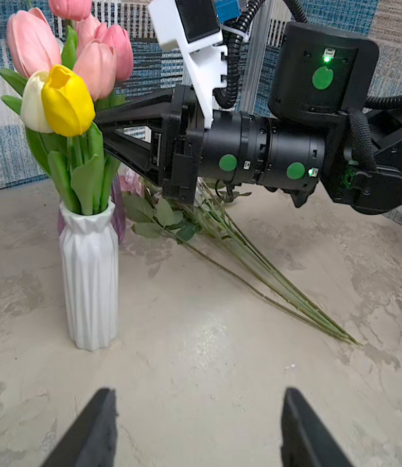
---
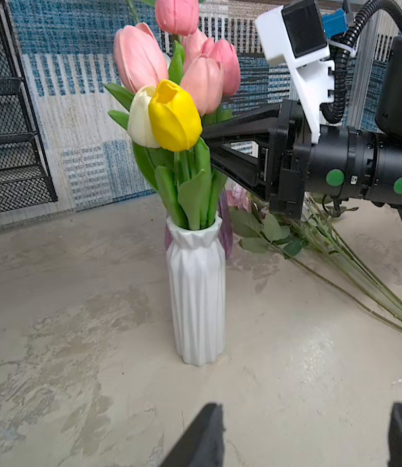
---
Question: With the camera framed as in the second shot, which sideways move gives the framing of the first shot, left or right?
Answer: right

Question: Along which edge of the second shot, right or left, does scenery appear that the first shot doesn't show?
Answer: left

